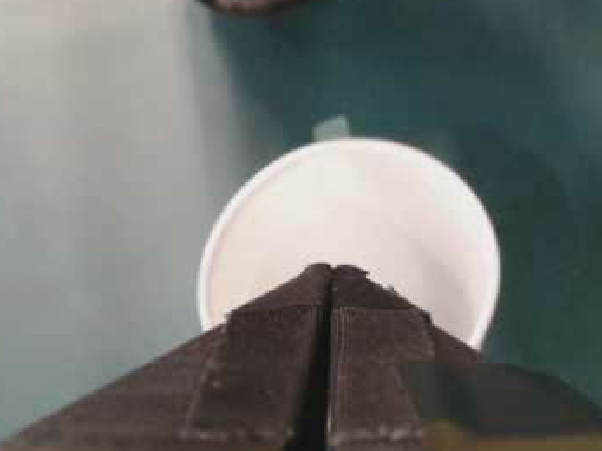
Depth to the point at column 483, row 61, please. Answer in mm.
387 millimetres

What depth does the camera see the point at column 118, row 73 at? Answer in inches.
16.8 inches

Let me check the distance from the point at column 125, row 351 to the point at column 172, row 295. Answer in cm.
2.4 centimetres

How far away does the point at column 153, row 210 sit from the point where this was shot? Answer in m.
0.392 metres

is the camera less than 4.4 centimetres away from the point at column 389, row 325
No

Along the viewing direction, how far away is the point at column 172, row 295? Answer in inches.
14.7 inches

